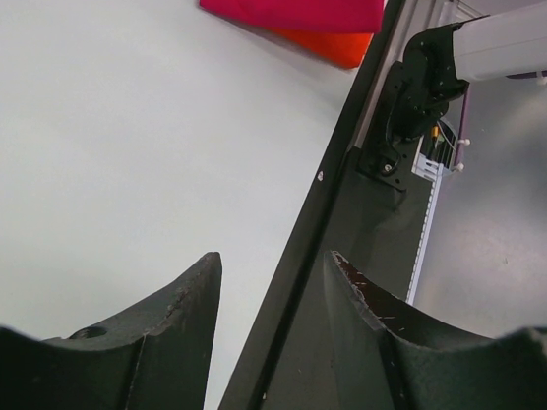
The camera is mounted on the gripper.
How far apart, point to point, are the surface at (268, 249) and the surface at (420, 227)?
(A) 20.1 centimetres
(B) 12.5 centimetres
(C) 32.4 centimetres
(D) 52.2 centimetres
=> A
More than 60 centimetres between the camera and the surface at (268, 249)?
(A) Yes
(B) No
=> B
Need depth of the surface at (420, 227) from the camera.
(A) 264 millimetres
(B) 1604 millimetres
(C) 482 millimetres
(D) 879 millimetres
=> C
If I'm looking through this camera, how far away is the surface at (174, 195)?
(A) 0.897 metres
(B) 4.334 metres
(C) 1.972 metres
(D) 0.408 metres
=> D
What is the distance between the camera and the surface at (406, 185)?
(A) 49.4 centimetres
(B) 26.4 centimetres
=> A
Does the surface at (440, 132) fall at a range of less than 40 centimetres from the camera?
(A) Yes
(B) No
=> B
